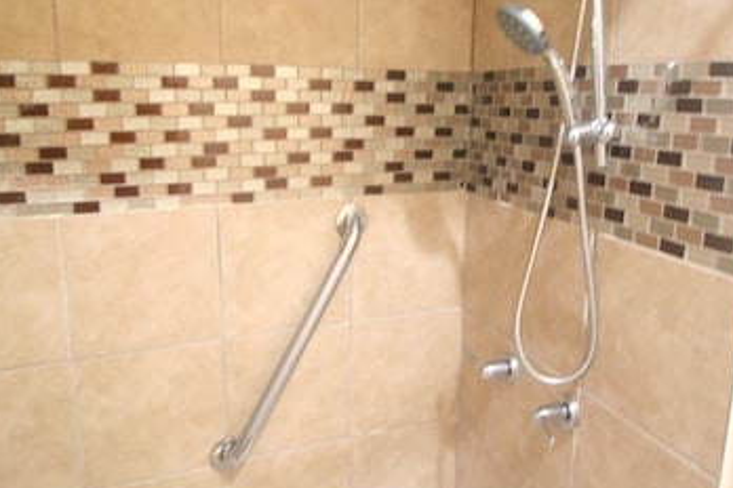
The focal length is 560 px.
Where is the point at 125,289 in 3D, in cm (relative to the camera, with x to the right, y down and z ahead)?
(-46, 8, 108)

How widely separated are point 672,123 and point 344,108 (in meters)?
0.61

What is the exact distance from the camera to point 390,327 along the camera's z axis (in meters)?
1.31

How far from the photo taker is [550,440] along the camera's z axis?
42.5 inches

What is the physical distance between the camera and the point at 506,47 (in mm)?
1110

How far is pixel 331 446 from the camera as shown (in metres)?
1.33

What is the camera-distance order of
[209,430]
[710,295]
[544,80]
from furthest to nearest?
[209,430] → [544,80] → [710,295]

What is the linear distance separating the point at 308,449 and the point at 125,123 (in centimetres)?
81

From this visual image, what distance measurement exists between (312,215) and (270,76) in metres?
0.29

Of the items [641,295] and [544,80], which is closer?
[641,295]

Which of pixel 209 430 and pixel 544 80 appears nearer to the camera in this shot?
pixel 544 80

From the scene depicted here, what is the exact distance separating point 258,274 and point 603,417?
2.25 feet

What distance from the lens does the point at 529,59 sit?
1.04m

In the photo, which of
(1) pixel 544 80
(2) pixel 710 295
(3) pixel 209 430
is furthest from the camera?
(3) pixel 209 430

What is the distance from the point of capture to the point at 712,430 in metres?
0.77

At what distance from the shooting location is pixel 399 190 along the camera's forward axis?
4.08 feet

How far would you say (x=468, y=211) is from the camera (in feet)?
4.28

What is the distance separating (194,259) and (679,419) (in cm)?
86

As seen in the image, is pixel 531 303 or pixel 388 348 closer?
pixel 531 303

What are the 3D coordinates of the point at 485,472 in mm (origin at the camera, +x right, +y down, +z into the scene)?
(267, 511, 1309)

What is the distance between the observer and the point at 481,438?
4.33 feet

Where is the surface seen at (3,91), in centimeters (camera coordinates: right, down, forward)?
(-62, -26, 93)

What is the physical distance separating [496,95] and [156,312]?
2.67 feet
